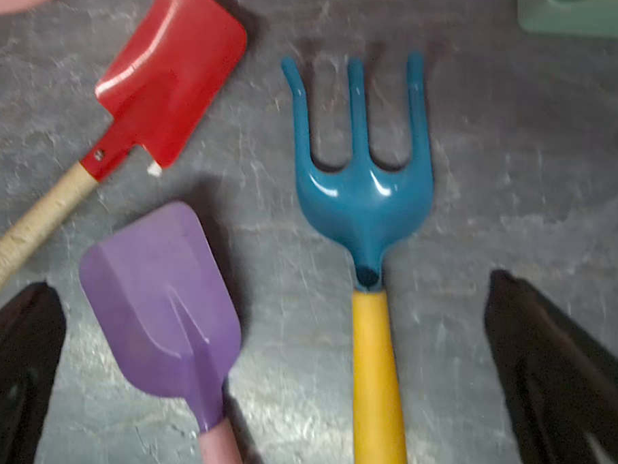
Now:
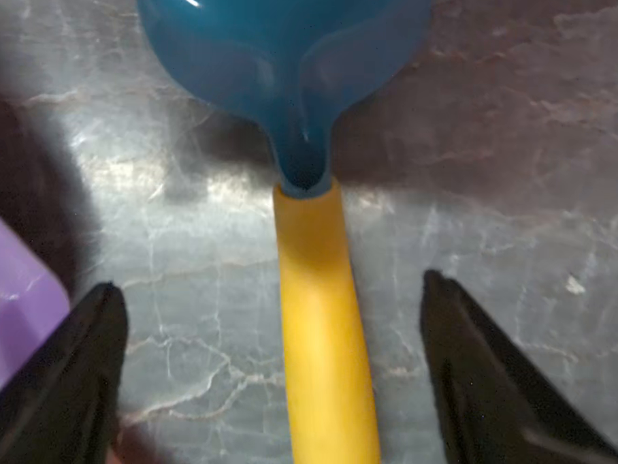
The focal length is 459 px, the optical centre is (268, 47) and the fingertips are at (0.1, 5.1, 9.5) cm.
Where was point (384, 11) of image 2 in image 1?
[409, 202]
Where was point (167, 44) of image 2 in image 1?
[307, 206]
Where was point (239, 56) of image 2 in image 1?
[339, 216]
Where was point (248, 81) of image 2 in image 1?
[344, 229]
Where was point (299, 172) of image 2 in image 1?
[365, 279]
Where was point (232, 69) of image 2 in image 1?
[335, 222]
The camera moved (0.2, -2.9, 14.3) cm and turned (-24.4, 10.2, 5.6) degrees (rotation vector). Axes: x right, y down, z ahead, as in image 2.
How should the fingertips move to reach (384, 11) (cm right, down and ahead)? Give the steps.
In image 1: (409, 202)
Lens distortion: small
Without the rotation = (409, 202) rotated by (24.4, -10.2, -5.6) degrees = (322, -11)
Disparity in x = 322 − 384 = -62 px
Pixels from centre = 322 − 268 = 54 px
Depth = (focal length × move right − pixels from centre × move ahead) ÷ disparity = (459 × 0.2 − 54 × 14.3) ÷ (-62) = (91.8 − 772.2) ÷ (-62) = -680.4 ÷ (-62) = 11.0 cm
Right of the camera = (x − centre x) × depth ÷ focal length = (384 − 268) × 11.0 ÷ 459 = 2.8 cm
Down from the camera = (y − centre y) × depth ÷ focal length = (11 − 47) × 11.0 ÷ 459 = -0.9 cm
Offset = (right, down, depth) − fingertips = (2.8, -0.9, 11.0) − (0.1, 5.1, 9.5) = (2.7, -6.0, 1.5) cm
Would closing now pinch that exact spot? no
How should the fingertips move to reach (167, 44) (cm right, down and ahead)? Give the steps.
In image 1: (307, 206)
Lens distortion: small
Without the rotation = (307, 206) rotated by (24.4, -10.2, -5.6) degrees = (229, 4)
Disparity in x = 229 − 167 = 62 px
Pixels from centre = 229 − 268 = -39 px
Depth = (focal length × move right − pixels from centre × move ahead) ÷ disparity = (459 × 0.2 − (-39) × 14.3) ÷ 62 = (91.8 − (-557.7)) ÷ 62 = 649.5 ÷ 62 = 10.5 cm
Right of the camera = (x − centre x) × depth ÷ focal length = (167 − 268) × 10.5 ÷ 459 = -2.3 cm
Down from the camera = (y − centre y) × depth ÷ focal length = (44 − 47) × 10.5 ÷ 459 = -0.1 cm
Offset = (right, down, depth) − fingertips = (-2.3, -0.1, 10.5) − (0.1, 5.1, 9.5) = (-2.4, -5.2, 1.0) cm
Would closing now pinch that exact spot? no
